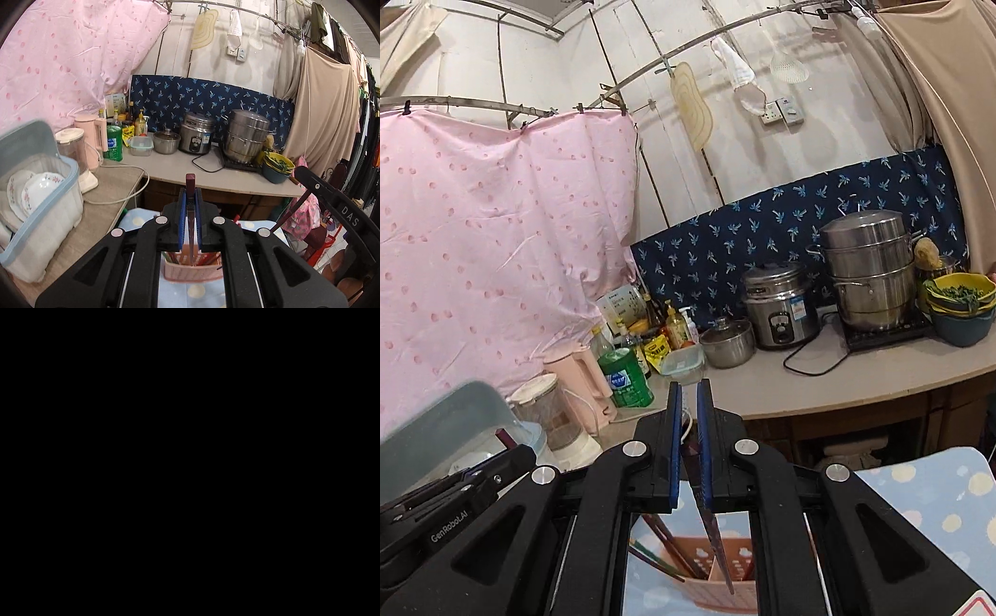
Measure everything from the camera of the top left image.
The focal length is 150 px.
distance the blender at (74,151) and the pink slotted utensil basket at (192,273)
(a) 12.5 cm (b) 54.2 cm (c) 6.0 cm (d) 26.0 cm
b
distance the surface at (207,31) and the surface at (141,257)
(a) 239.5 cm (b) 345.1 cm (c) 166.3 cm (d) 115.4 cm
d
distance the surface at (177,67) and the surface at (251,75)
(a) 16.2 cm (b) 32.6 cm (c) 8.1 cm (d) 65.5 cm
d
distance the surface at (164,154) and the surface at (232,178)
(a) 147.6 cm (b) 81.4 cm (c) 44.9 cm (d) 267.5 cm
c
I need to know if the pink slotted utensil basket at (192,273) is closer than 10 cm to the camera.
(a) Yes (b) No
b
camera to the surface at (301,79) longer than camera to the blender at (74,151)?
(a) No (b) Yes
b
